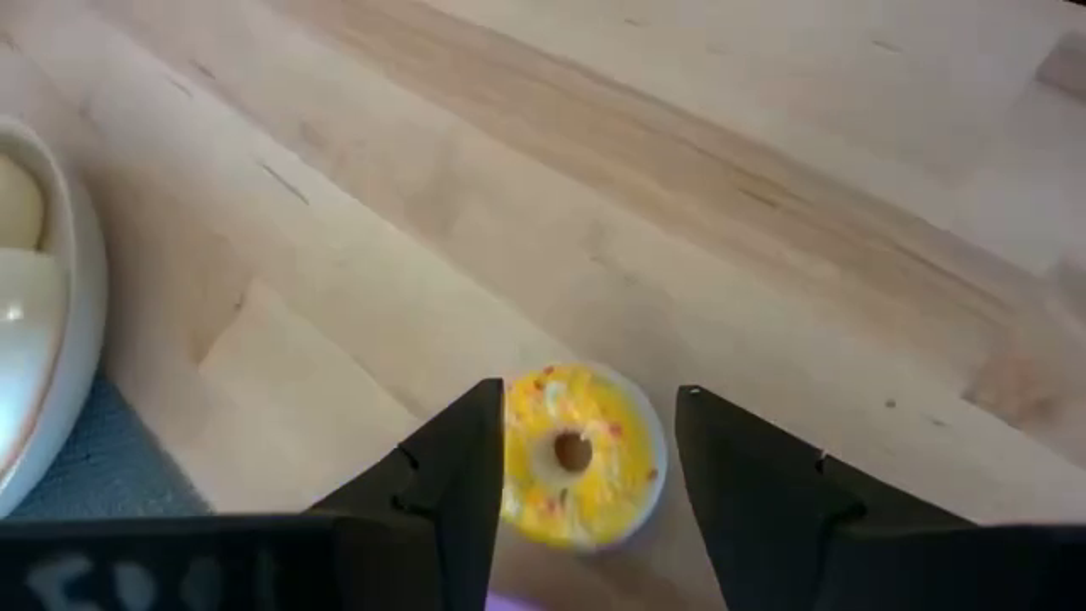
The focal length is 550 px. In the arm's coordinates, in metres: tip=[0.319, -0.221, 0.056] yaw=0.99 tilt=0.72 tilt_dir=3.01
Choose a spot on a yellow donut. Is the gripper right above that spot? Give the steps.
Yellow donut: pixel (577, 457)
Spot straight below the gripper: (640, 422)
Offset right in the image ≈ -0.018 m
Offset up in the image ≈ -0.008 m
Image right, in the arm's axes = (cos(yaw), sin(yaw)) = (cos(0.99), sin(0.99)) = (0.549, 0.836)
Image up, in the arm's axes = (-sin(yaw), cos(yaw)) = (-0.836, 0.549)
Move = offset right × image right + offset up × image up = -0.018 × (0.549, 0.836) + (-0.008) × (-0.836, 0.549) = (-0.003, -0.019) m
New position = tip + move = (0.319, -0.221) + (-0.003, -0.019) = (0.316, -0.240) m
Distance to move = √((-0.003)² + (-0.019)²) = 0.019 m
Lined up (within 0.02 m)? 0.019 < 0.02, so yes
